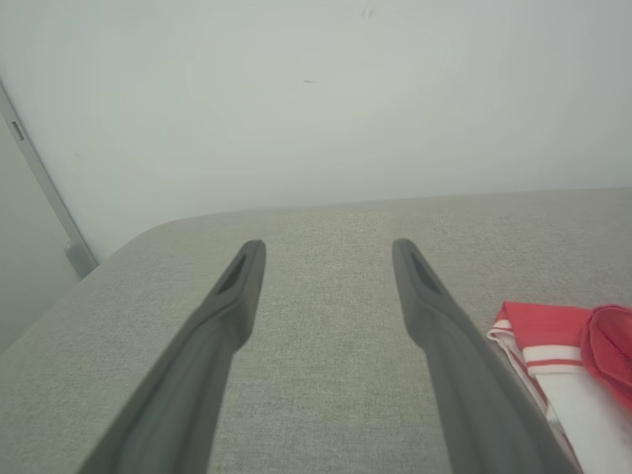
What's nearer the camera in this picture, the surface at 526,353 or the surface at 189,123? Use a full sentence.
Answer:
In the depth comparison of the surface at 526,353 and the surface at 189,123, the closer one is the surface at 526,353.
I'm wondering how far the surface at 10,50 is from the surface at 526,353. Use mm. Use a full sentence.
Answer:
From the surface at 526,353 to the surface at 10,50 it is 918 millimeters.
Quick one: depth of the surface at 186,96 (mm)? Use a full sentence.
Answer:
The camera is separated from the surface at 186,96 by 599 millimeters.
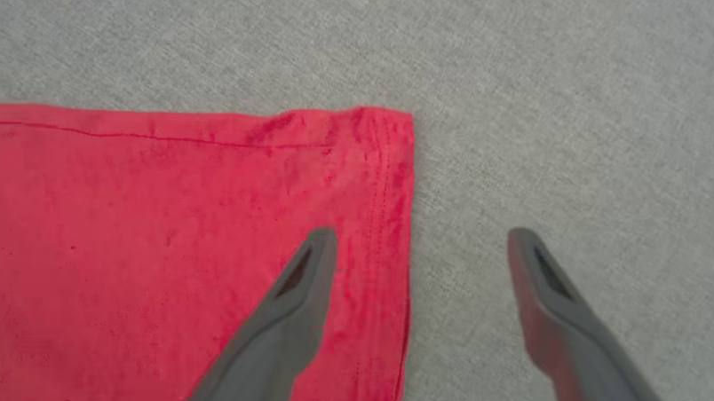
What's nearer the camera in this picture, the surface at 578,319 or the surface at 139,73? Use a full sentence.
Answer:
In the depth comparison of the surface at 578,319 and the surface at 139,73, the closer one is the surface at 578,319.
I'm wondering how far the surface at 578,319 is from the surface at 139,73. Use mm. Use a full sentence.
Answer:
From the surface at 139,73 to the surface at 578,319 it is 201 millimeters.
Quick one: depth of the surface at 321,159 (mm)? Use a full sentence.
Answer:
The camera is separated from the surface at 321,159 by 193 millimeters.
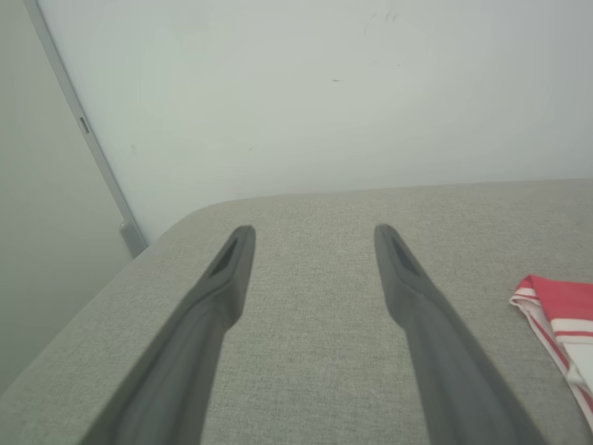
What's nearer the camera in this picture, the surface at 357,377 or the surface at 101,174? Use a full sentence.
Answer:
In the depth comparison of the surface at 357,377 and the surface at 101,174, the closer one is the surface at 357,377.
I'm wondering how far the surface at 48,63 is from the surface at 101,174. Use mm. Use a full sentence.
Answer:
From the surface at 101,174 to the surface at 48,63 it is 263 millimeters.
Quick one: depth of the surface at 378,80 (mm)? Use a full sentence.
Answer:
The camera is separated from the surface at 378,80 by 551 millimeters.
